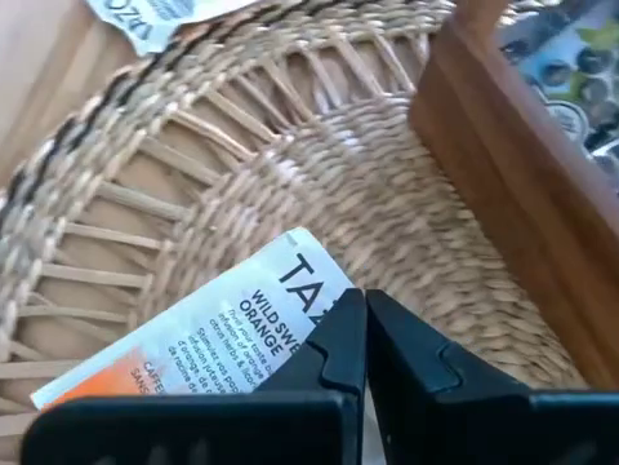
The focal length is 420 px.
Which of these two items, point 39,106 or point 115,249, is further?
point 39,106

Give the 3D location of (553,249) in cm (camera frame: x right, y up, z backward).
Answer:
(7.5, -0.5, -12.5)

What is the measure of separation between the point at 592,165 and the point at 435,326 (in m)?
0.07

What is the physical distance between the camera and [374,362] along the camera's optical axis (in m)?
0.09

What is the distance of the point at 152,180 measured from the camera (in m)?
0.16

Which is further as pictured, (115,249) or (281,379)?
(115,249)

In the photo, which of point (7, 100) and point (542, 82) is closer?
point (542, 82)

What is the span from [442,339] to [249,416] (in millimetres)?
50

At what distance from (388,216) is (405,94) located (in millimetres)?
58

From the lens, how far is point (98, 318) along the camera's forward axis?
139mm

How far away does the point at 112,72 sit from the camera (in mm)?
184

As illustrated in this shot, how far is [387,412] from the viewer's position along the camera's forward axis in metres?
0.08

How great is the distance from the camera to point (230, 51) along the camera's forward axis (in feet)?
0.61

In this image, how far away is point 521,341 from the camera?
13.8 cm

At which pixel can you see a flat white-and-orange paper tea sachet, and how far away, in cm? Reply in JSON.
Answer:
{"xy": [213, 328], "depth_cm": 11.2}

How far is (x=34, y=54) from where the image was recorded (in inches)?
7.37

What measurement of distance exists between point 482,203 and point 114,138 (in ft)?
0.46

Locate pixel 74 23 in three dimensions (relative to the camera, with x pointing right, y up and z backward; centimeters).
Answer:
(-10.6, 9.4, -19.4)
